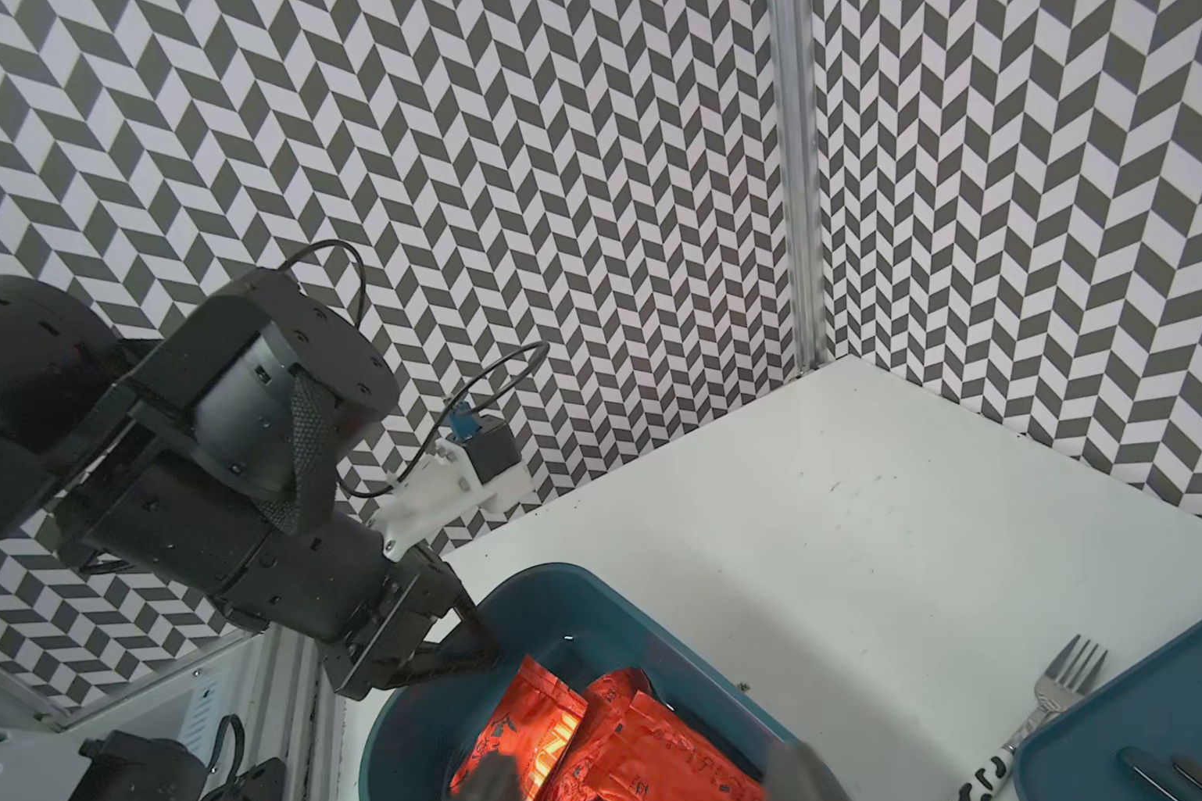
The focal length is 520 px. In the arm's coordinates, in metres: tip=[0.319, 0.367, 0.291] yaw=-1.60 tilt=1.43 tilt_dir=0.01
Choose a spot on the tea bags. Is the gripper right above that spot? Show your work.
Tea bags: at (633, 769)
Spot straight below the gripper: below the picture
Offset right in the picture: about -0.032 m
Offset up in the picture: about 0.096 m
Picture right, in the arm's axes = (cos(yaw), sin(yaw)) = (cos(-1.60), sin(-1.60)) = (-0.029, -1.000)
Picture up, in the arm's axes = (-sin(yaw), cos(yaw)) = (1.000, -0.029)
Move = offset right * picture right + offset up * picture up = -0.032 * (-0.029, -1.000) + 0.096 * (1.000, -0.029) = (0.097, 0.029) m
New position = tip + move = (0.319, 0.367) + (0.097, 0.029) = (0.416, 0.396) m
Length of the move = sqrt(0.097^2 + 0.029^2) = 0.101 m
Lined up (within 0.02 m)? 0.101 >= 0.02, so no
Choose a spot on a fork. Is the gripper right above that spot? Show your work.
Fork: at (1022, 728)
Spot straight below the gripper: below the picture
Offset right in the picture: about 0.200 m
Offset up in the picture: about 0.133 m
Picture right, in the arm's axes = (cos(yaw), sin(yaw)) = (cos(-1.60), sin(-1.60)) = (-0.029, -1.000)
Picture up, in the arm's axes = (-sin(yaw), cos(yaw)) = (1.000, -0.029)
Move = offset right * picture right + offset up * picture up = 0.200 * (-0.029, -1.000) + 0.133 * (1.000, -0.029) = (0.127, -0.204) m
New position = tip + move = (0.319, 0.367) + (0.127, -0.204) = (0.446, 0.163) m
Length of the move = sqrt(0.127^2 + (-0.204)^2) = 0.240 m
Lined up (within 0.02 m)? 0.240 >= 0.02, so no
